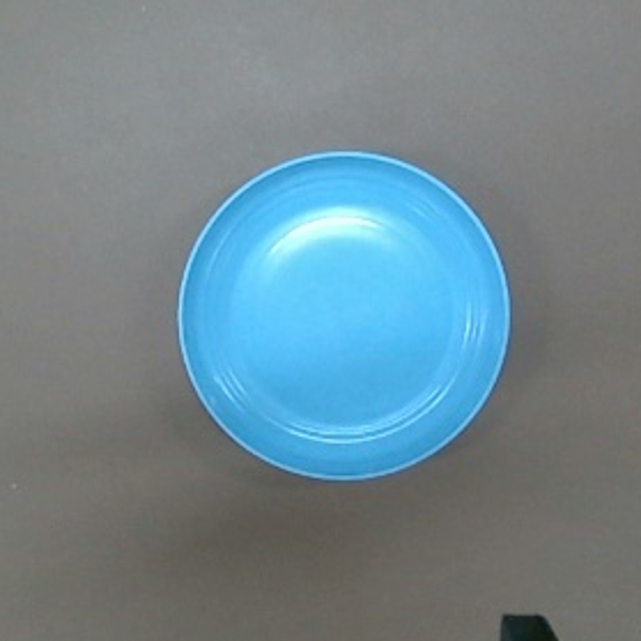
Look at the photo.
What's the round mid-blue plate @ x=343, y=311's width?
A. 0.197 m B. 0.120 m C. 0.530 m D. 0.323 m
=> A.
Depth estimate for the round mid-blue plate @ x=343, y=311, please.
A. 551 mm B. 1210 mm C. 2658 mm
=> A.
